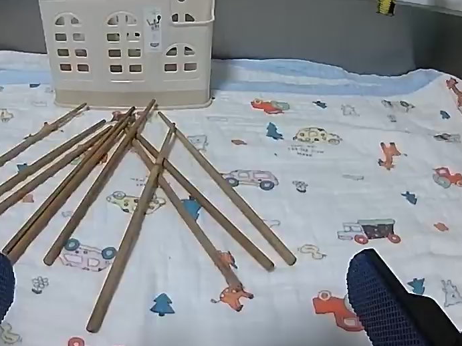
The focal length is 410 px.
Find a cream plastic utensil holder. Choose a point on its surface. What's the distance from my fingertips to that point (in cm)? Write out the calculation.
Where the fingertips would meet: at (180, 251), depth ≈ 12.9 cm
Cream plastic utensil holder: at (131, 41), depth ≈ 43.8 cm
Forward = object depth - fingertip depth = 43.8 - 12.9 = 30.9 cm
Right of the fingertips ≈ -5.0 cm
Down from the fingertips ≈ -14.3 cm
Distance = sqrt(forward^2 + right^2 + down^2) = sqrt(30.9^2 + (-5.0)^2 + (-14.3)^2) = 34.4 cm
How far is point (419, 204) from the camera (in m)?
0.341
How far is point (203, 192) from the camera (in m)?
0.367
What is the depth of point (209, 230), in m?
0.328
